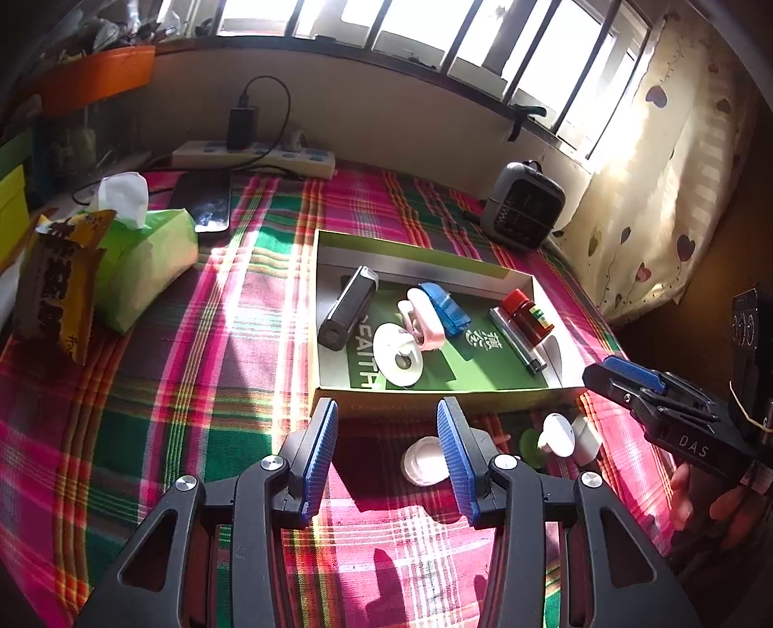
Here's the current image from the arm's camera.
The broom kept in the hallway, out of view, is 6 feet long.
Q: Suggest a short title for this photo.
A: Gripper over a plaid-covered table
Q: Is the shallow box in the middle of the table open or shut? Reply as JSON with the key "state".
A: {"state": "open"}
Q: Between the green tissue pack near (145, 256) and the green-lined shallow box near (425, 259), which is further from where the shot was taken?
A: green-lined shallow box
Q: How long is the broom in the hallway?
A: The broom in the hallway is 6 feet long.
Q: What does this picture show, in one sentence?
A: Black gripper jaws with blue pads reach over a table with a bright plaid cloth, where a shallow box holds assorted small items near a barred window.
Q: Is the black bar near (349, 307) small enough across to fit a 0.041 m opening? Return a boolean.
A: true
